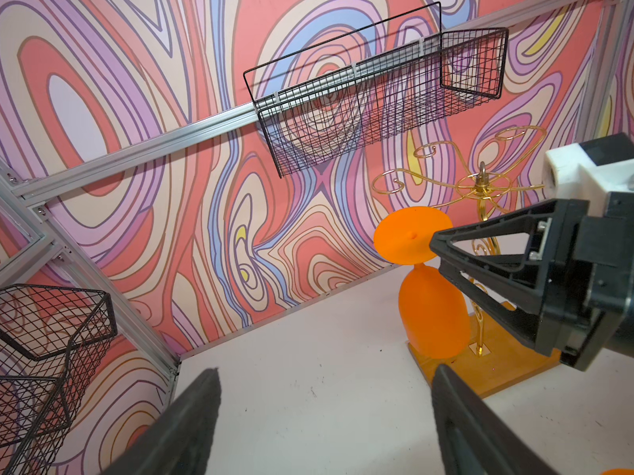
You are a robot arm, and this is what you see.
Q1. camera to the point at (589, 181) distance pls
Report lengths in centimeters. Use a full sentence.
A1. The point at (589, 181) appears at a camera distance of 18.6 centimetres.

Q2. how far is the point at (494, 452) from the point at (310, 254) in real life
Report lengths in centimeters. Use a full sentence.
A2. Between the point at (310, 254) and the point at (494, 452), the distance is 62.6 centimetres.

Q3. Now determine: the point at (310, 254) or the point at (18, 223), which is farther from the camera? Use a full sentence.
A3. Of the point at (310, 254) and the point at (18, 223), the one with the larger depth is the point at (310, 254).

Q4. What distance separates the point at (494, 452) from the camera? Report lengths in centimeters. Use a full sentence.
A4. In camera coordinates, the point at (494, 452) has a depth of 6.2 centimetres.

